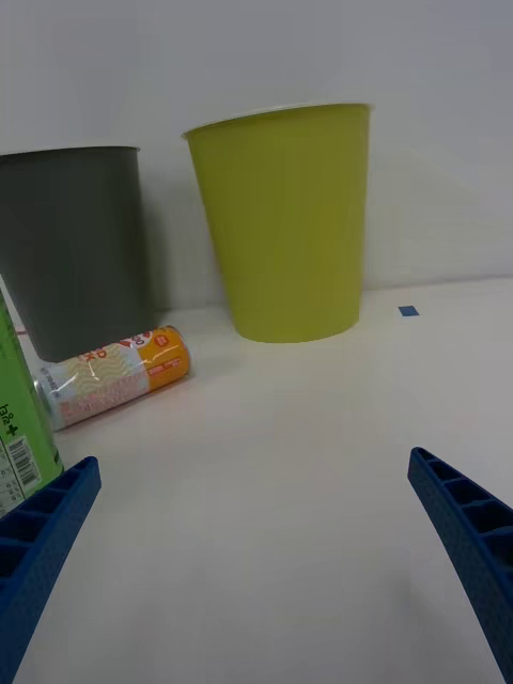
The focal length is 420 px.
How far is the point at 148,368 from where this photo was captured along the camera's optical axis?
1.226 ft

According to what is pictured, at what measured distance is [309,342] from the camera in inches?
18.26

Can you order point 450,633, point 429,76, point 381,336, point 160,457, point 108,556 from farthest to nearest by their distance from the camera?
point 429,76 → point 381,336 → point 160,457 → point 108,556 → point 450,633

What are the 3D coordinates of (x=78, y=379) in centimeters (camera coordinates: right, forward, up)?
(-14.5, 34.3, -3.0)

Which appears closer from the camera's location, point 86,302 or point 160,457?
point 160,457

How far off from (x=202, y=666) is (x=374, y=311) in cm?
43.8

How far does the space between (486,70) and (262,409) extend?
0.499 m

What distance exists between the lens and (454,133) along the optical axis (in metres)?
0.532

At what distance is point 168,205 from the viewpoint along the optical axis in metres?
0.594

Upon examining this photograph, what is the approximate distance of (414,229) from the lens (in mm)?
584

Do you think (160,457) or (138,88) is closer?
(160,457)

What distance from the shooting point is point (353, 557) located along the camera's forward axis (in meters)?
0.203

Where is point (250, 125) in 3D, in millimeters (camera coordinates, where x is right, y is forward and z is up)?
(-4, 370, 193)

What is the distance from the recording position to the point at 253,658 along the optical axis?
0.544ft

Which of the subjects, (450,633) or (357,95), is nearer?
(450,633)

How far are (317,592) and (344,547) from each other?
28mm

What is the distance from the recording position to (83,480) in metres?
0.136

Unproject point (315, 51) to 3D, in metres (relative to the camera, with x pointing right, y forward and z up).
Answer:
(0.074, 0.505, 0.355)

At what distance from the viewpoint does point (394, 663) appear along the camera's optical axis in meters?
0.158

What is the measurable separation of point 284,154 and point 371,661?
366 mm

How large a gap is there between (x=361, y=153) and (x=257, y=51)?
0.721ft

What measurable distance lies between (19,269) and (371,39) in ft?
1.600

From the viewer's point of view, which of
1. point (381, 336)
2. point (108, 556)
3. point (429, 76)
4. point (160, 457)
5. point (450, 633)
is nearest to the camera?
point (450, 633)
